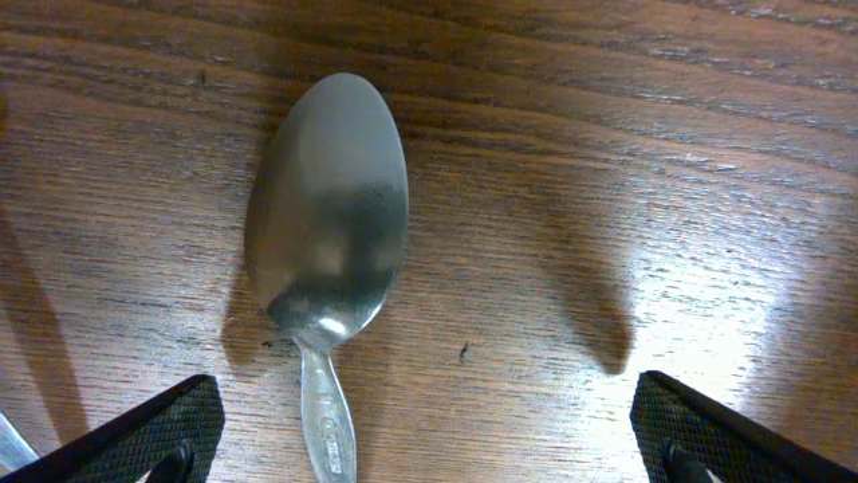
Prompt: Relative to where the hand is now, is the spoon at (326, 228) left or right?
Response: left

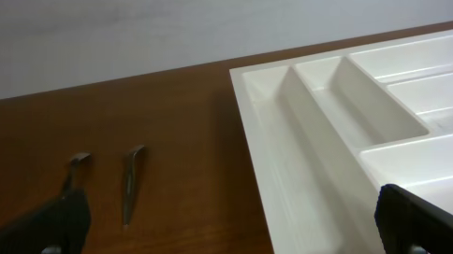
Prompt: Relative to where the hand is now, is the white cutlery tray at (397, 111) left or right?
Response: right

